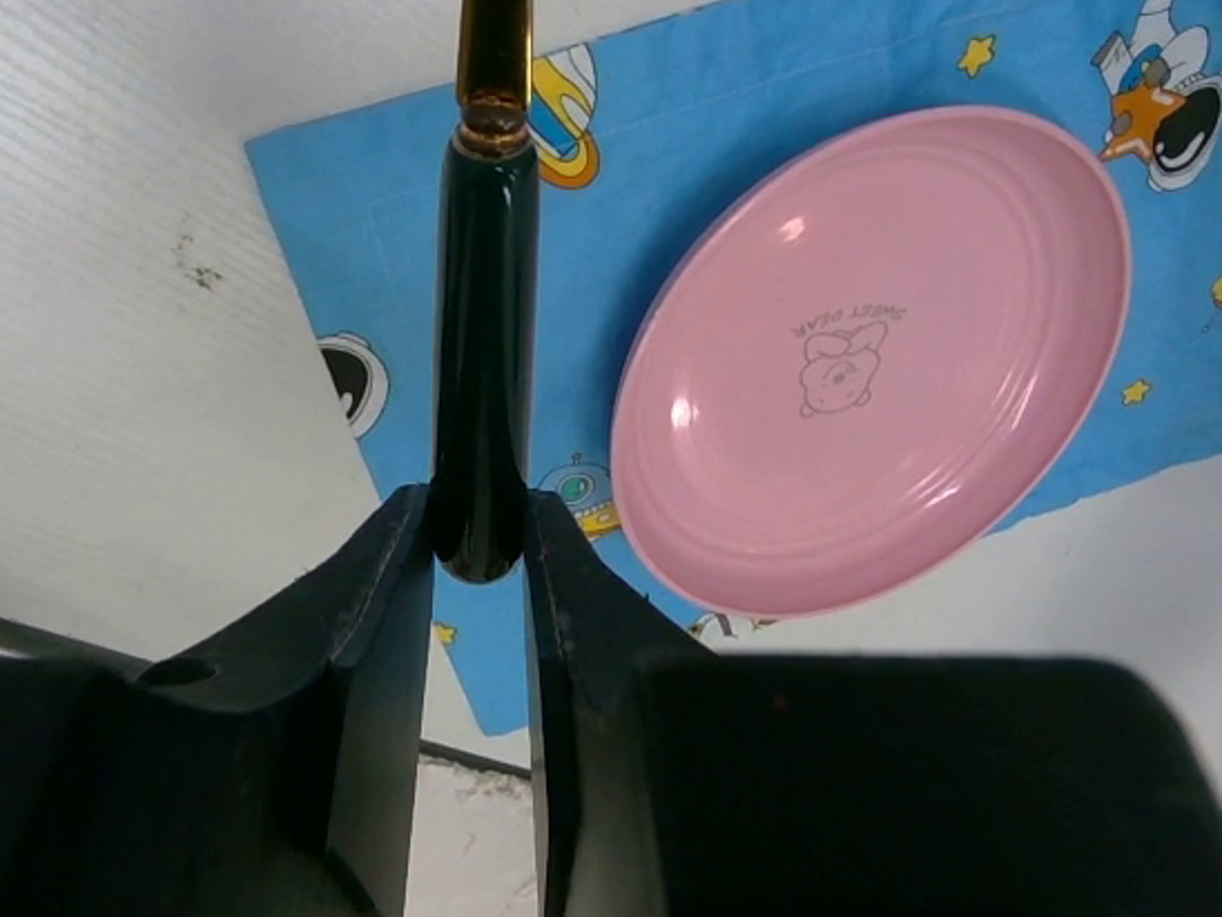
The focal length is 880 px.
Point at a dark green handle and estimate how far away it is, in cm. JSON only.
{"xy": [489, 190], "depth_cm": 9.6}
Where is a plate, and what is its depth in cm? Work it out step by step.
Location: (870, 358)
Endpoints: (656, 573), (1081, 147)
Apparent span = √((1081 − 656)² + (573 − 147)²) = 602 px
Actual span ≈ 19.9 cm
Depth = focal length × actual span / apparent span = 880 × 19.9 / 602 = 29.1 cm
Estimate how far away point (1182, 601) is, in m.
0.474
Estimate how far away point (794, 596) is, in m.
0.356
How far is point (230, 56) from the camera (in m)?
0.216
